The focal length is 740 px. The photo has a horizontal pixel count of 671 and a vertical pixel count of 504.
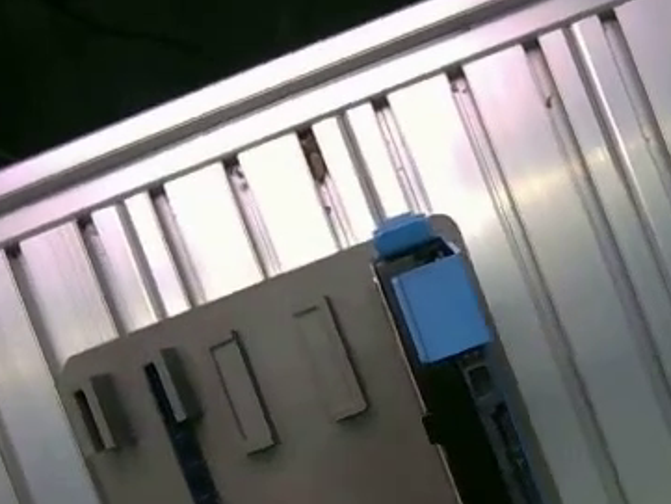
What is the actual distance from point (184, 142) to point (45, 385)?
0.142 m

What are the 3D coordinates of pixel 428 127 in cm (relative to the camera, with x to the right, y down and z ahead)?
(4.7, -6.1, 37.2)

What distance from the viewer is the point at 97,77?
1.300 m

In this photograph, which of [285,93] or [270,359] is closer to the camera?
[270,359]

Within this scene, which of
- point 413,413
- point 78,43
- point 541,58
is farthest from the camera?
point 78,43

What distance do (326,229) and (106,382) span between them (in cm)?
13.0

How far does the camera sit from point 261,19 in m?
1.268

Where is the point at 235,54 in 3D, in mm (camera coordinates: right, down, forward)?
(-161, -320, 1270)

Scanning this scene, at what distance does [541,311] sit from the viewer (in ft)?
1.171

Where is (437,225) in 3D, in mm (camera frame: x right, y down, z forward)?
(50, -12, 358)

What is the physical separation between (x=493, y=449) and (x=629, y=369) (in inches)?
6.95

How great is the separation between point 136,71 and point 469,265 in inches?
41.52

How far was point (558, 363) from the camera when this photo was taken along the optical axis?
1.158 feet

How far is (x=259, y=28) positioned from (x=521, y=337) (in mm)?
1020

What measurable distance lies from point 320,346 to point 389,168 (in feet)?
0.312

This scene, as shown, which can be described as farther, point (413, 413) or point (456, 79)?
point (456, 79)

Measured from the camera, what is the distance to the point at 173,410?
1.122ft

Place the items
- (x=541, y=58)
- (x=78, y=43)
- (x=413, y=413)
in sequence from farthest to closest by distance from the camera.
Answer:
(x=78, y=43)
(x=541, y=58)
(x=413, y=413)

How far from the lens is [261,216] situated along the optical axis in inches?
14.87

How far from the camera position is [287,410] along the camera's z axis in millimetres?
357

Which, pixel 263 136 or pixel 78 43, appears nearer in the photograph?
pixel 263 136

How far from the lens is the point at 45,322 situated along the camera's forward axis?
0.387m

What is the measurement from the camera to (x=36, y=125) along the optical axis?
4.294ft
